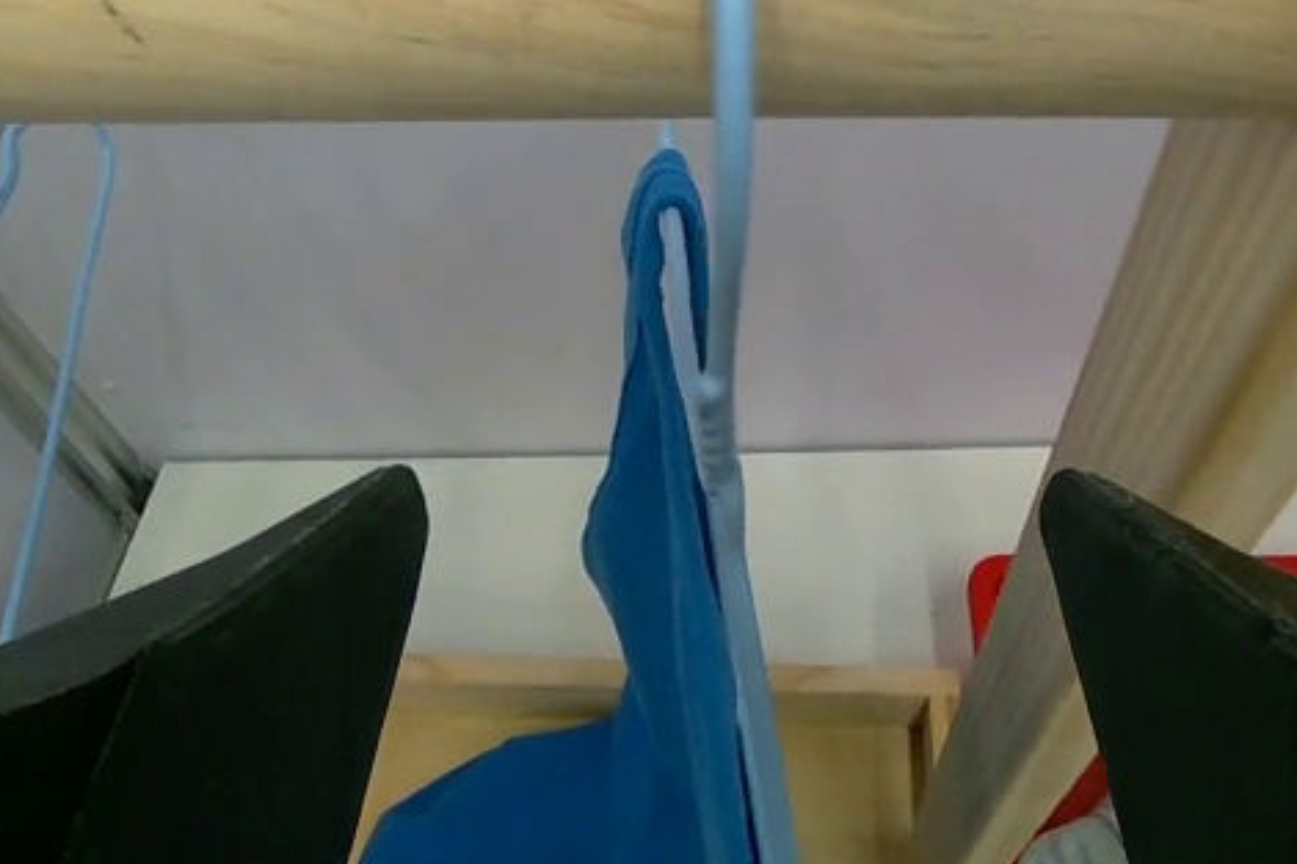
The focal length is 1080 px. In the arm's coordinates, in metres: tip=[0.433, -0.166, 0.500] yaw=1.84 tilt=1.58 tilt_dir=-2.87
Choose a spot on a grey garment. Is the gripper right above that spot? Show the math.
Grey garment: pixel (1074, 862)
Spot straight below the gripper: (743, 502)
Offset right in the image ≈ 0.141 m
Offset up in the image ≈ 0.065 m, ignoring height (the point only appears below the landing spot because of the viewpoint)
Image right, in the arm's axes = (cos(yaw), sin(yaw)) = (cos(1.84), sin(1.84)) = (-0.266, 0.964)
Image up, in the arm's axes = (-sin(yaw), cos(yaw)) = (-0.964, -0.266)
Move = offset right × image right + offset up × image up = 0.141 × (-0.266, 0.964) + 0.065 × (-0.964, -0.266) = (-0.100, 0.119) m
New position = tip + move = (0.433, -0.166) + (-0.100, 0.119) = (0.333, -0.047) m
Distance to move = √((-0.100)² + 0.119²) = 0.155 m
Lined up (within 0.02 m)? 0.155 ≥ 0.02, so no
